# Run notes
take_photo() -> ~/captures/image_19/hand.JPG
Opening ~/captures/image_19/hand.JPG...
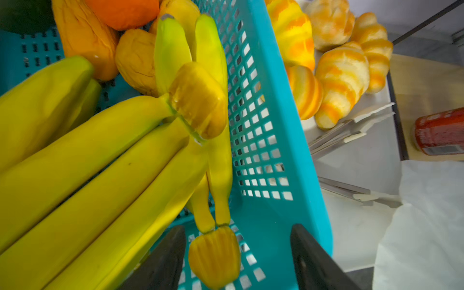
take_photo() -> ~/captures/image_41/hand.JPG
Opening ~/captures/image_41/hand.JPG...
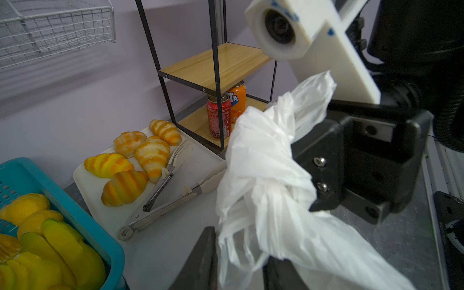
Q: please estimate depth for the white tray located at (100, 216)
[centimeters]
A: 33.4
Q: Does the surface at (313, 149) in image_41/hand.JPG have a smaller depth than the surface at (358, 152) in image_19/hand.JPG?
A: Yes
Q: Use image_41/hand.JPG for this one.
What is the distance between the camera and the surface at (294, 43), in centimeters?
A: 8.1
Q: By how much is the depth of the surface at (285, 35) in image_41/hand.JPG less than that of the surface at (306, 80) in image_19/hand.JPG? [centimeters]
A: 11.0
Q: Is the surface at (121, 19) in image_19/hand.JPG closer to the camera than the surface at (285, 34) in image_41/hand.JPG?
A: No
